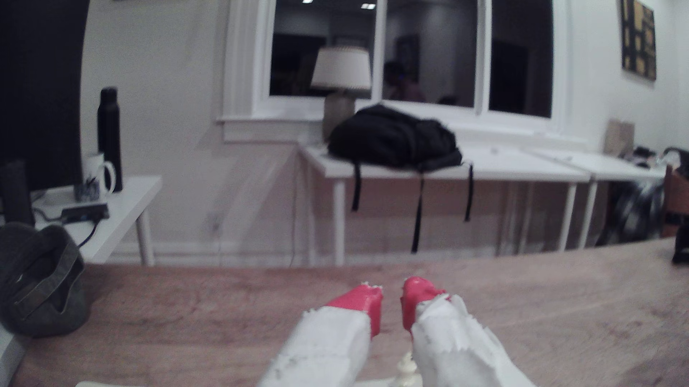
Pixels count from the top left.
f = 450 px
What's the z-distance of pixel column 559, row 137 from the camera in meters? 2.11
What depth does the camera see pixel column 523, row 362 at in meters? 0.40
Pixel column 324, row 17 — depth in meters? 1.73
I want the depth gap: how far behind pixel column 54, row 313 is pixel column 674, row 102 in meters? 1.99
How far away from the viewer does pixel column 664, row 286 sit in meters? 0.55
Pixel column 669, row 47 — depth in meters? 2.17
